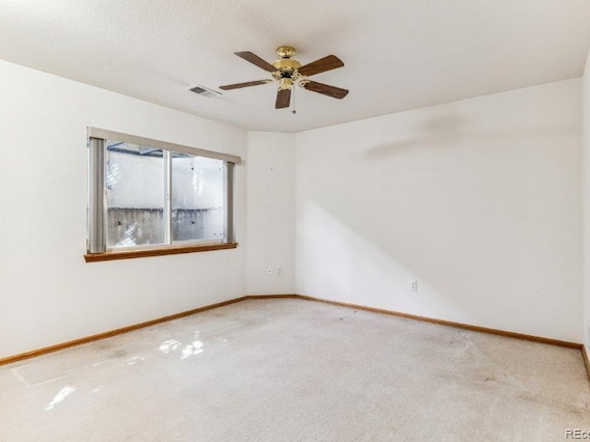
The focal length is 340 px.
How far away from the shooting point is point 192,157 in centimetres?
441

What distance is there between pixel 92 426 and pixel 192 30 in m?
2.52

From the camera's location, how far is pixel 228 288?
4.68 meters

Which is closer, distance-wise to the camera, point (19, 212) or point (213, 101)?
point (19, 212)

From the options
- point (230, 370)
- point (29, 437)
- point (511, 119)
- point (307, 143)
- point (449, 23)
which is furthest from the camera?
point (307, 143)

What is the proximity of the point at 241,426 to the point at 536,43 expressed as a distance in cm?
323

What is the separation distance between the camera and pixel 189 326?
3698mm

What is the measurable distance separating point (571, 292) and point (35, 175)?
4892 mm

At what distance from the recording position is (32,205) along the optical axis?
9.78 ft

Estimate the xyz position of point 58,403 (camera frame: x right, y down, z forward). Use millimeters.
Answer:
(-1503, 1160, 2178)

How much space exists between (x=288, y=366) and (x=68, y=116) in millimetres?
2992

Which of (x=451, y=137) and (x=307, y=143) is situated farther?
(x=307, y=143)

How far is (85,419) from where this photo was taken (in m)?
2.00

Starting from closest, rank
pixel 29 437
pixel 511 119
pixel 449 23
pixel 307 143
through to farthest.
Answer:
1. pixel 29 437
2. pixel 449 23
3. pixel 511 119
4. pixel 307 143

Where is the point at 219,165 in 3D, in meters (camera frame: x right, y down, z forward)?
(-1.04, -0.77, 4.72)

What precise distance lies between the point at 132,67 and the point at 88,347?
99.5 inches

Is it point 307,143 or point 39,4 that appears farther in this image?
point 307,143

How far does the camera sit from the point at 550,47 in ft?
8.15

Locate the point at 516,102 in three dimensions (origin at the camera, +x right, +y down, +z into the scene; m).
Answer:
(2.18, -1.17, 3.32)

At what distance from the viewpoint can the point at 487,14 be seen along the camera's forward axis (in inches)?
82.2

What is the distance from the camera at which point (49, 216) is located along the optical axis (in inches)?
121

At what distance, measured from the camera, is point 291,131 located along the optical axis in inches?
196

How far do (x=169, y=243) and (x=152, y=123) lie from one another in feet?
4.56
